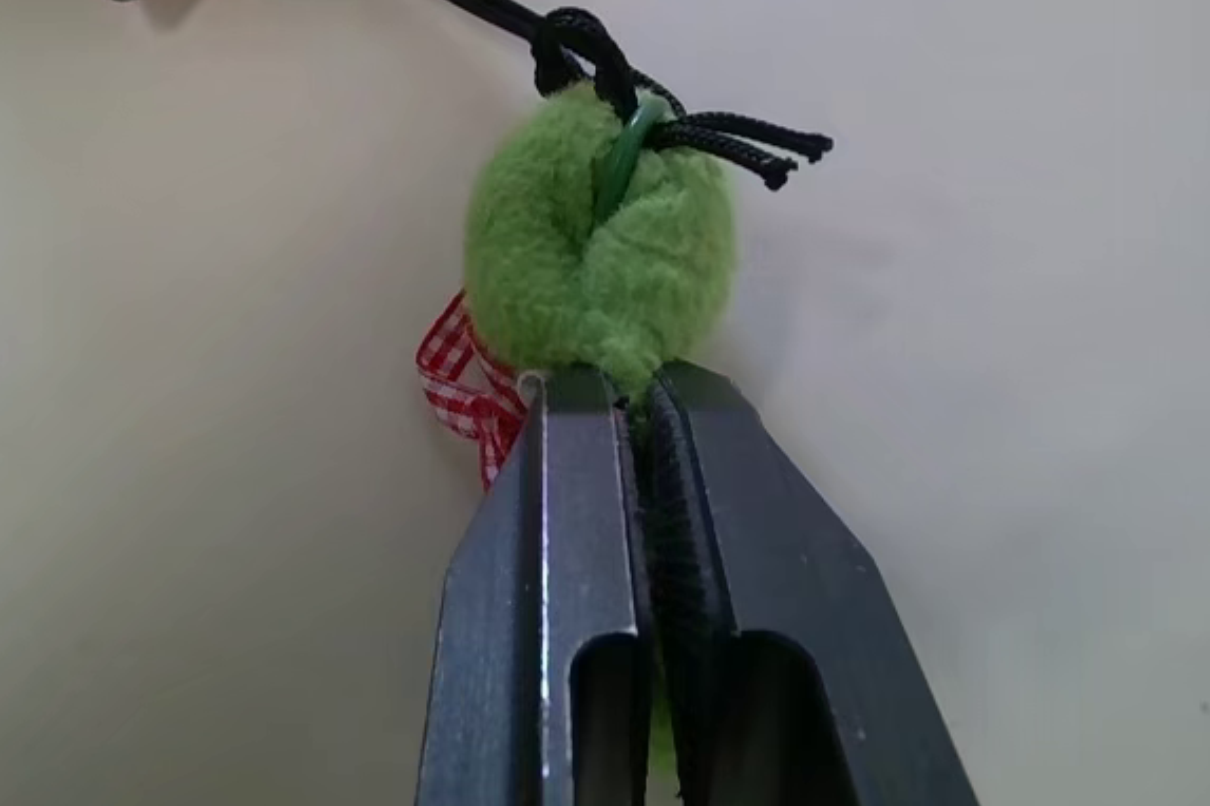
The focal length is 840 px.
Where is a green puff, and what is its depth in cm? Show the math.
Position in the image: (619, 296)
Opposite edges: (478, 183), (713, 321)
Size in the image = √((713 - 478)² + (321 - 183)²) = 273 px
Physical size ≈ 3.3 cm
Depth = focal length × physical size / size in the image = 840 × 3.3 / 273 = 10.2 cm
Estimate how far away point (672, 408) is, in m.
0.083
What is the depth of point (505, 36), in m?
0.137
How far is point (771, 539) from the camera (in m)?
0.065
